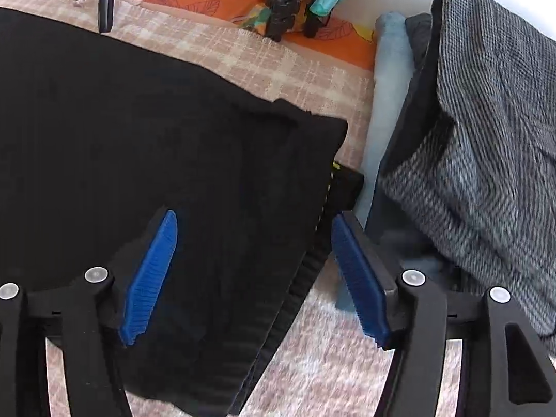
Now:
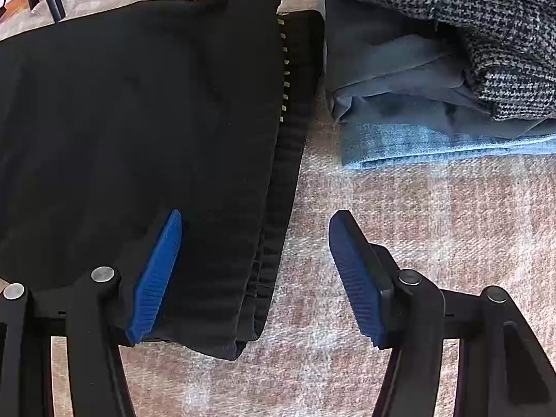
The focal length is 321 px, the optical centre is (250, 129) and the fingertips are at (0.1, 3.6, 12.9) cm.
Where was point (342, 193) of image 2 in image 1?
[326, 325]
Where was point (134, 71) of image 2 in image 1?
[172, 133]
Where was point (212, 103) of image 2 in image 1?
[245, 211]
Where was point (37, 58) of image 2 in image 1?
[71, 59]
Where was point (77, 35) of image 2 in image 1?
[121, 63]
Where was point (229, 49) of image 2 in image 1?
[277, 173]
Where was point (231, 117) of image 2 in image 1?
[262, 239]
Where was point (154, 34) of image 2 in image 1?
[208, 113]
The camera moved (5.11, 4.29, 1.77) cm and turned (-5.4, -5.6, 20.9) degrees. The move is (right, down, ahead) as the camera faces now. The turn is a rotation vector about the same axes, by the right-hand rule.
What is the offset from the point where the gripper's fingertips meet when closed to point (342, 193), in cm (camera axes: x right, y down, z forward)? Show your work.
Match in image 1: (326, 325)
Lens distortion: too large to triangulate
Estimated depth ~ 13.8 cm
Right of the camera ~ 4.1 cm
Down from the camera ~ 2.9 cm
From the fingertips = (right, down, depth) - fingertips = (4.1, 2.9, 13.8) - (0.1, 3.6, 12.9) = (4.0, -0.7, 0.9) cm
Is that point where the fingertips would close? maybe
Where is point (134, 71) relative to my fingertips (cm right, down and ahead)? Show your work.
Match in image 1: (172, 133)
Lens distortion: too large to triangulate
Estimated depth ~ 19.6 cm
Right of the camera ~ -7.6 cm
Down from the camera ~ -3.8 cm
From the fingertips = (right, down, depth) - fingertips = (-7.6, -3.8, 19.6) - (0.1, 3.6, 12.9) = (-7.7, -7.4, 6.7) cm
Is that point where the fingertips would close? no
